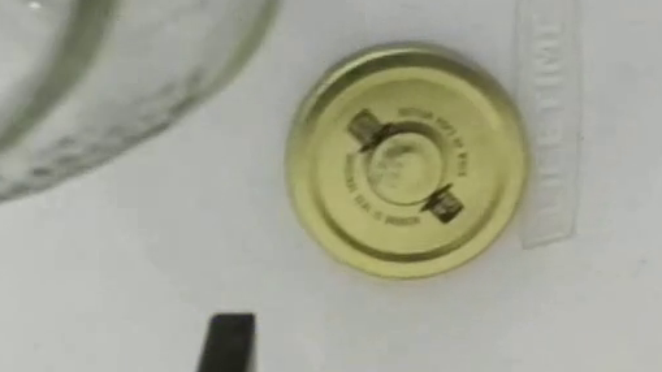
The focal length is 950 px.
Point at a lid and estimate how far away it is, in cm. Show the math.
Location: (406, 139)
Endpoints: (288, 161), (526, 161)
Size in the image = 526 - 288 = 238 px
Actual size ≈ 6.5 cm
Depth = focal length · actual size / size in the image = 950 · 6.5 / 238 = 25.9 cm
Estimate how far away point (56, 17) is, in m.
0.252
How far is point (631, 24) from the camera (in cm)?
25.7
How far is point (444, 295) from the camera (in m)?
0.283
